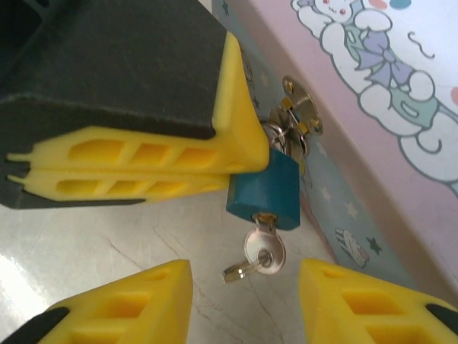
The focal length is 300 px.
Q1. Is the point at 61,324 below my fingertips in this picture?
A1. yes

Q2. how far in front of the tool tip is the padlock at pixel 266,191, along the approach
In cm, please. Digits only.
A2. 1.2

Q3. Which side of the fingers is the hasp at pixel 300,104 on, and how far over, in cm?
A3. right 1.9

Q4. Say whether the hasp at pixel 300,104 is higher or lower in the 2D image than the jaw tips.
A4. higher

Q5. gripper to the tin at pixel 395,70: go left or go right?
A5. right

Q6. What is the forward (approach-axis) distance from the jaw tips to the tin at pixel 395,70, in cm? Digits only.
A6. 2.8

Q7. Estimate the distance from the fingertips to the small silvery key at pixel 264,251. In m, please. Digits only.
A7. 0.010

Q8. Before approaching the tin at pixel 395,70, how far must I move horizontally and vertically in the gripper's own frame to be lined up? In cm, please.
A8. right 4.7; up 5.7

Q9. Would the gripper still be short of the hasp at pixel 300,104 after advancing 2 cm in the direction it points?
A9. yes

